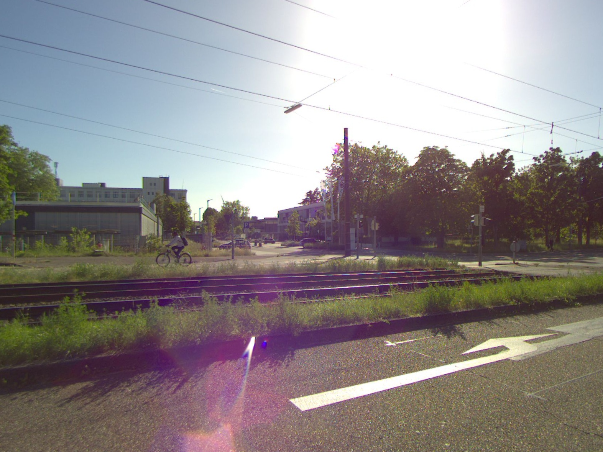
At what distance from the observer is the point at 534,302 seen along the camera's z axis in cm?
813

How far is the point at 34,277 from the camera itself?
10.3 meters

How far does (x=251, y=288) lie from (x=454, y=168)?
4214 cm

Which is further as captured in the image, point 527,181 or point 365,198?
point 365,198

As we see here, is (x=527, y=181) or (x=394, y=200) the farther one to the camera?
(x=527, y=181)

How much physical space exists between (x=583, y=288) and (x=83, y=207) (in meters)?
44.9

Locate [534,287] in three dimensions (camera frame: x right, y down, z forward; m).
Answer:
(5.37, 1.37, 8.62)

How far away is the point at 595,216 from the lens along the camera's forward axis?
5648 centimetres

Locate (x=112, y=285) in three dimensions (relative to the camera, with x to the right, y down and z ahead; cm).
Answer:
(-509, 153, 1018)

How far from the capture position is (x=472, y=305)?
23.0 ft

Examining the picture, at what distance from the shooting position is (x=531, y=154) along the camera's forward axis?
53681 mm

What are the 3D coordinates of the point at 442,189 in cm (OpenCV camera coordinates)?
(1683, -423, 4475)

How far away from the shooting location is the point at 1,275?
1013 centimetres

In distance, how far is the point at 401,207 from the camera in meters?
47.3

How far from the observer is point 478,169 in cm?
4363

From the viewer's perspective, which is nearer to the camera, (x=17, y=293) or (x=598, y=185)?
(x=17, y=293)

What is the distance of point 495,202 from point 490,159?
545 cm

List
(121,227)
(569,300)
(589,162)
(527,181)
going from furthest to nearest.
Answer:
(589,162) → (527,181) → (121,227) → (569,300)

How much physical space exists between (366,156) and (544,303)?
2219 inches

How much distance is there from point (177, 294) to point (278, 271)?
5402 millimetres

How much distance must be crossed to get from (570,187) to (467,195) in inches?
666

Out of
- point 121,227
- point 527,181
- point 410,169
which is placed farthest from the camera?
point 527,181

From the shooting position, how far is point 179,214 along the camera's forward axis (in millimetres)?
31720
